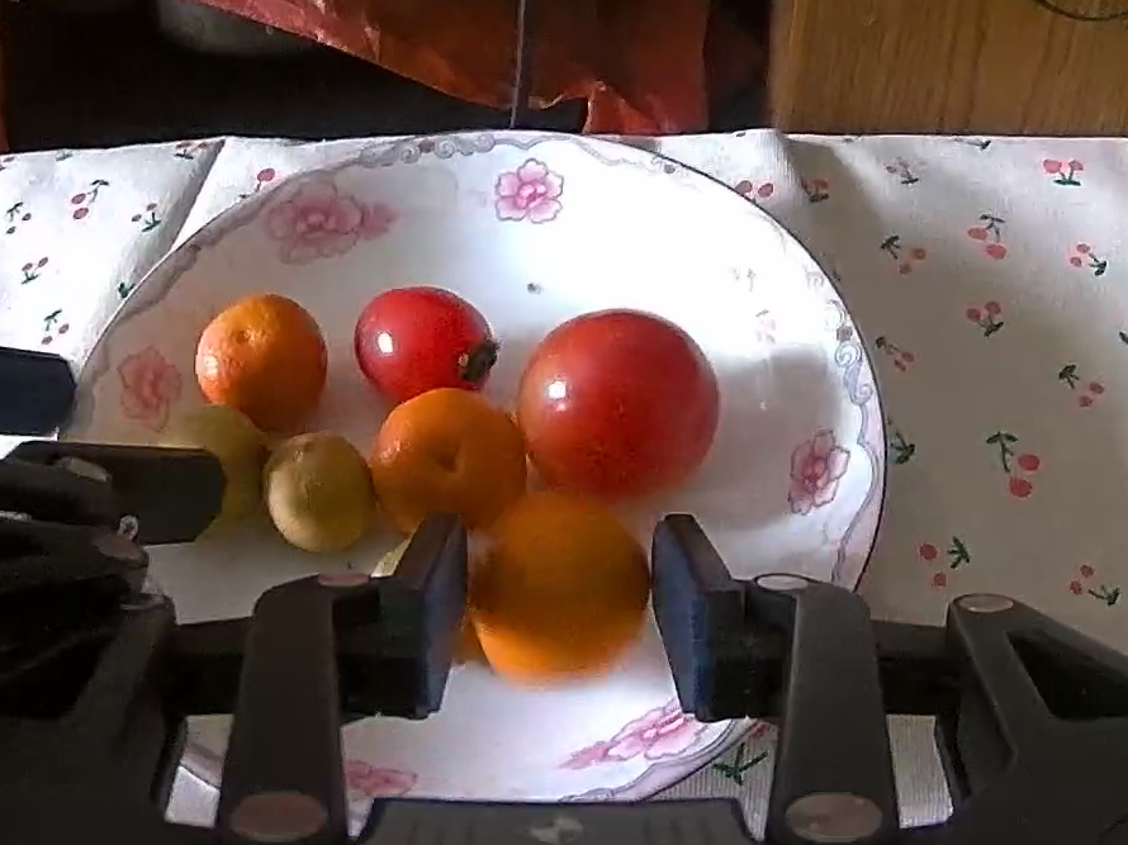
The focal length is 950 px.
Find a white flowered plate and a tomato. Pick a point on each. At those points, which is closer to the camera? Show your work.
White flowered plate: pixel (543, 229), depth ~ 25.1 cm
Tomato: pixel (620, 400), depth ~ 18.2 cm
Depths: 18.2 < 25.1
Closer to the camera: tomato
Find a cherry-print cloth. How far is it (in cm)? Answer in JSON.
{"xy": [1105, 441], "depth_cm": 20.7}
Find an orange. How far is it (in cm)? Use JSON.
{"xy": [261, 360], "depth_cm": 20.6}
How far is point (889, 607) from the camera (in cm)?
18.0
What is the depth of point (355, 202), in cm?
25.0
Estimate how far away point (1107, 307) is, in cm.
23.5
